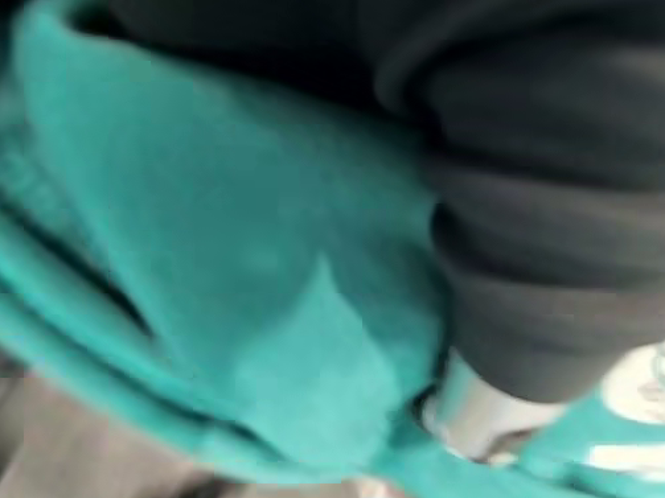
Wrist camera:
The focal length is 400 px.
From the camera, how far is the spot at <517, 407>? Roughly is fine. 78 mm.
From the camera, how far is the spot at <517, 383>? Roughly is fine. 77 mm.
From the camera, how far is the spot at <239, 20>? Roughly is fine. 81 mm.
